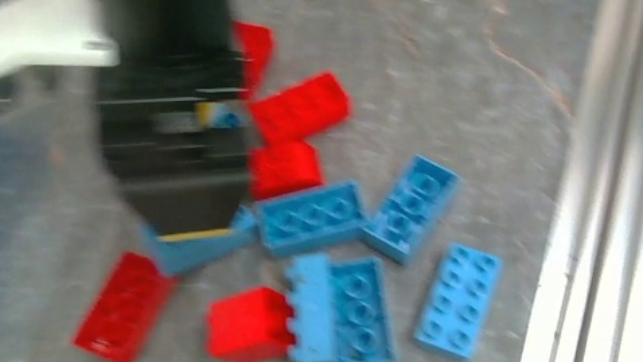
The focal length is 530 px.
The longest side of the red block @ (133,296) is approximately 6 cm.
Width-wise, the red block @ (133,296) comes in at 4 cm.
